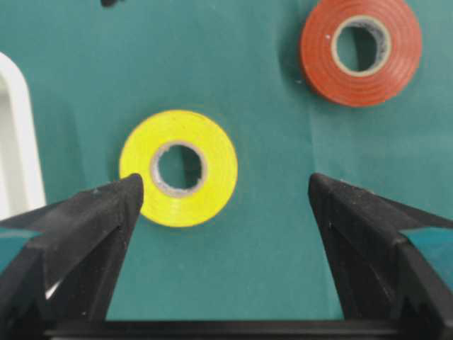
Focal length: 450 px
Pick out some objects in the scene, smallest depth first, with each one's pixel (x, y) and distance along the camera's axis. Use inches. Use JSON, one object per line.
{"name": "red tape roll", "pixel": [396, 29], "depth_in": 10.8}
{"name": "yellow tape roll", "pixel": [163, 205], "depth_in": 11.4}
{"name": "white plastic tray", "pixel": [22, 190], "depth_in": 12.1}

